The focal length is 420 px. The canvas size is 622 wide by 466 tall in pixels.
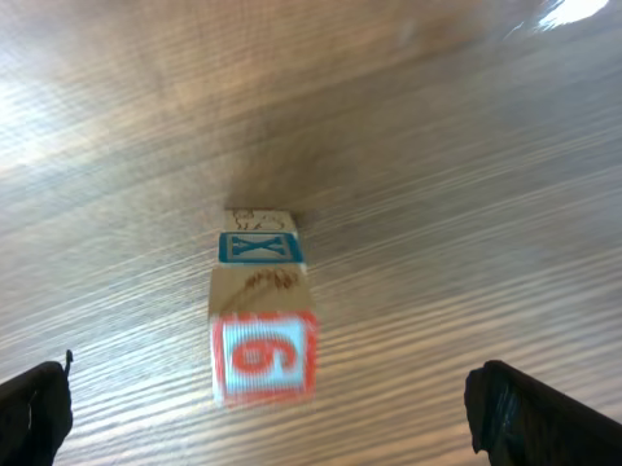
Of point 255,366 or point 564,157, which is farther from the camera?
point 564,157

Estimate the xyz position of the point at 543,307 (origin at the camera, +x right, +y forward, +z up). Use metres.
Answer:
(0.130, 0.247, -0.042)

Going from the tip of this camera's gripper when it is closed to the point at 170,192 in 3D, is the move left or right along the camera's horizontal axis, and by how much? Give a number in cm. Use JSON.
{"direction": "left", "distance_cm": 5.4}

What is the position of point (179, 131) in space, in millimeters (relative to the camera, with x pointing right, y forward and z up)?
(-57, 177, 44)

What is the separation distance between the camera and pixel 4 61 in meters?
0.155

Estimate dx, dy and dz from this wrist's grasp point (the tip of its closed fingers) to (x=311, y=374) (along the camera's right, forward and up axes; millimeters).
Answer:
(9, 28, -7)

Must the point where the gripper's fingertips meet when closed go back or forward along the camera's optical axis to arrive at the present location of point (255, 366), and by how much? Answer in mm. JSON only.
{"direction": "forward", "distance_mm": 23}

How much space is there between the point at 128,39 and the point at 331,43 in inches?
3.23

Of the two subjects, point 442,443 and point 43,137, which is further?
point 442,443

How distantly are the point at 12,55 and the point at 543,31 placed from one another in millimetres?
223

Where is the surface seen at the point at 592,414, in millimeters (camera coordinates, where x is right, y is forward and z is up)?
(45, 71, -29)

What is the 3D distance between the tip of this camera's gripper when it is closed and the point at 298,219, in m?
0.114

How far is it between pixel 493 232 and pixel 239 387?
16.0cm

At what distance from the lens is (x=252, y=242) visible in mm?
155

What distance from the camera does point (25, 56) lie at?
0.156 metres

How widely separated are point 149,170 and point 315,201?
0.077m

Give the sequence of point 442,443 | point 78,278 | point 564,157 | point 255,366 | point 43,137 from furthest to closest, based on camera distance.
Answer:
1. point 442,443
2. point 564,157
3. point 78,278
4. point 43,137
5. point 255,366

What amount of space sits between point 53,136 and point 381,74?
142mm

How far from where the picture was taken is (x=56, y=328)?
0.198 meters

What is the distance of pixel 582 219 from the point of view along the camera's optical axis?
0.230 meters

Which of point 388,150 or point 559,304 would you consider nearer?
point 388,150

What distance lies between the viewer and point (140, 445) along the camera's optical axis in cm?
23.2

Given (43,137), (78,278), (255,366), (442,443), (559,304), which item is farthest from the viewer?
(442,443)

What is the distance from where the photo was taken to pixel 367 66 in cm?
18.3

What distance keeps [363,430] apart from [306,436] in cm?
3.5

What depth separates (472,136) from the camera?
202mm

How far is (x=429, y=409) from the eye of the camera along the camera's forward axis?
26.0 centimetres
